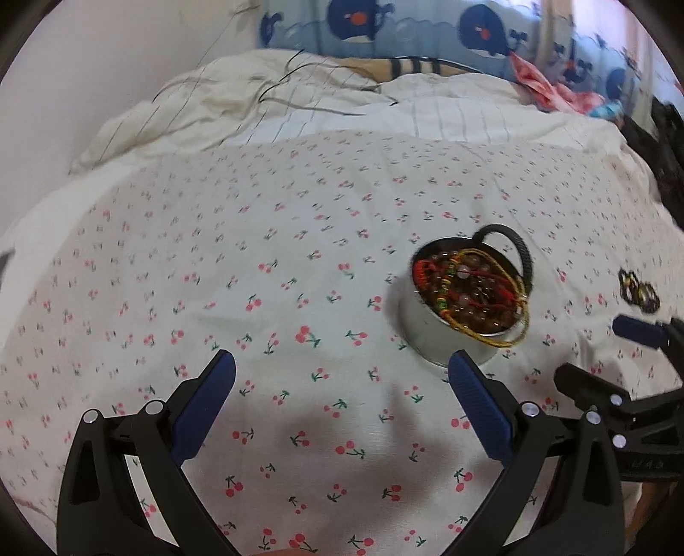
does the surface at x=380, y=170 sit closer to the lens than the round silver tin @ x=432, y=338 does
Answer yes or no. no
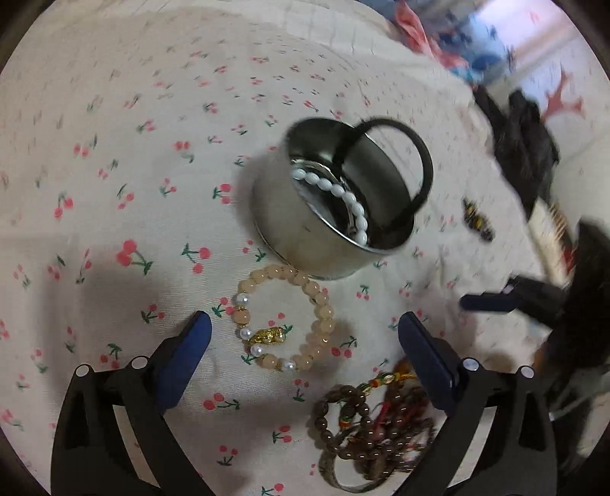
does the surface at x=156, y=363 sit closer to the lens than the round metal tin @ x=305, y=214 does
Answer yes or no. yes
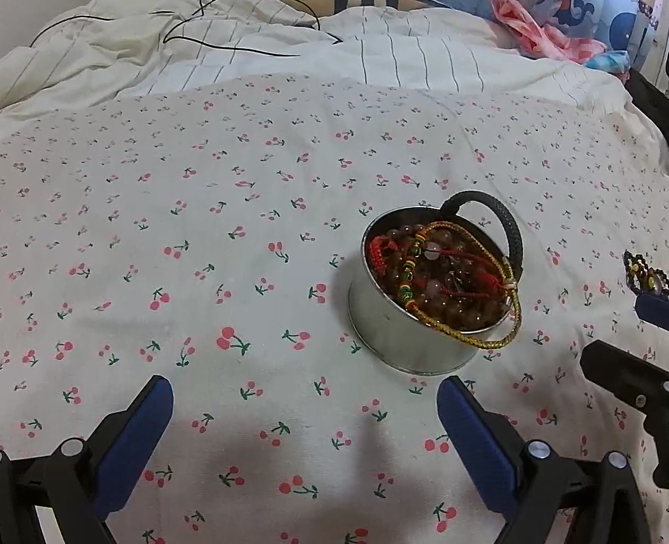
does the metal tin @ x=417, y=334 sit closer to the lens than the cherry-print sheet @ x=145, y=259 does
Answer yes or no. yes
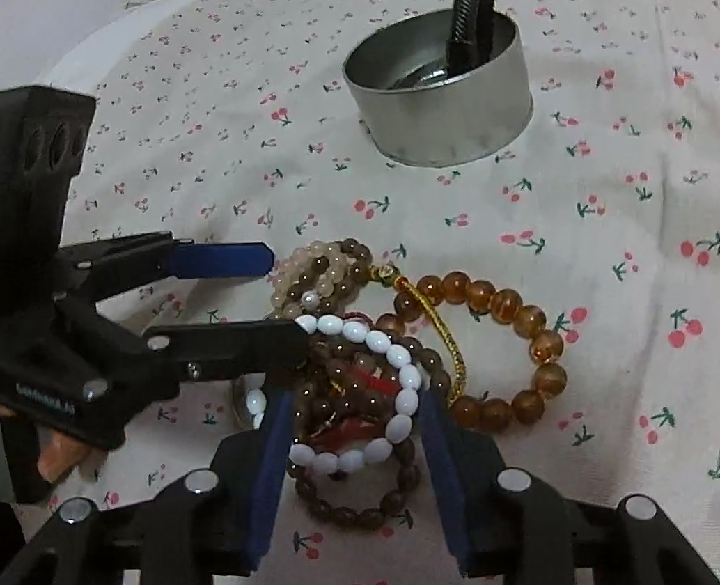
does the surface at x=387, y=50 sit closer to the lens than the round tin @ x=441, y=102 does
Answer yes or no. no
